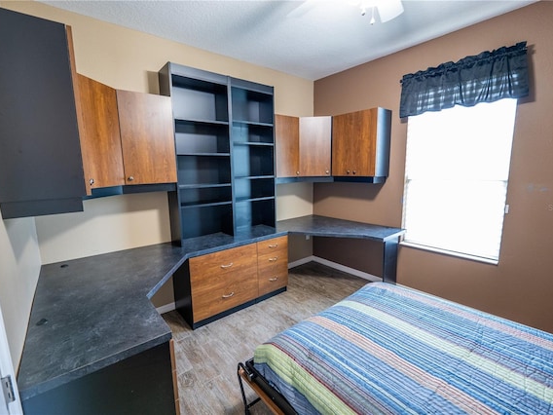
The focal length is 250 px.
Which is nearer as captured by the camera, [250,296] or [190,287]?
[190,287]

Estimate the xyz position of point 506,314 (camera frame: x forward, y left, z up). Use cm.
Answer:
(238, -212, -98)

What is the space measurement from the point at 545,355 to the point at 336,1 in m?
2.50

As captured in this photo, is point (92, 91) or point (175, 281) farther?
point (175, 281)

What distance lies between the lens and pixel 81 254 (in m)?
2.16

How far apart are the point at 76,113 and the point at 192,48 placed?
6.01 ft

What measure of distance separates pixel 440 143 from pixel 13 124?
10.9ft

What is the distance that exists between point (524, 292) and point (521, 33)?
86.4 inches

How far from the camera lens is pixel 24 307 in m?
1.25

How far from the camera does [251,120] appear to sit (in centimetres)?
317

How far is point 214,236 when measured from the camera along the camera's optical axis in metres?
2.80

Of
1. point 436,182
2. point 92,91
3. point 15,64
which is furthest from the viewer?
point 436,182

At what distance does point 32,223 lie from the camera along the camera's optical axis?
1.83 metres

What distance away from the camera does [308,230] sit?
3.05 m

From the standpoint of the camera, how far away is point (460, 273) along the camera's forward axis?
8.63ft

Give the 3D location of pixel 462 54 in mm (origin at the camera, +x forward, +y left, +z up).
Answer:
(2445, -1770, 1458)

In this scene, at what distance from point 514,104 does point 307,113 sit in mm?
2309

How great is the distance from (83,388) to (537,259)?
128 inches

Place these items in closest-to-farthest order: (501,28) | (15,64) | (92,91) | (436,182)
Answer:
(15,64) < (92,91) < (501,28) < (436,182)

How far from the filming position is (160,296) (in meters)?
2.62

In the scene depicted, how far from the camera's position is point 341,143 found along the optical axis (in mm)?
3236

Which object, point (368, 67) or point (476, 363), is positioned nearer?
point (476, 363)

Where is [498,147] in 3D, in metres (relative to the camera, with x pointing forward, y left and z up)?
(2.36, -2.03, 0.55)
